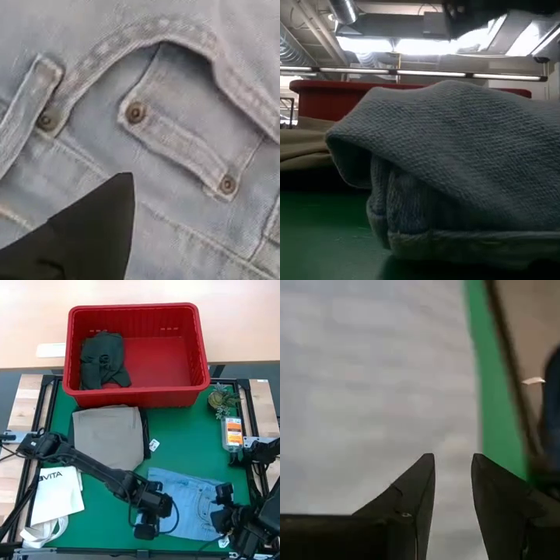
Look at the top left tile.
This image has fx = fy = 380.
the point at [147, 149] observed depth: 16.9 cm.
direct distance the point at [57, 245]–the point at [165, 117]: 10.9 cm.
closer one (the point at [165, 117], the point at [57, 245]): The point at [57, 245].
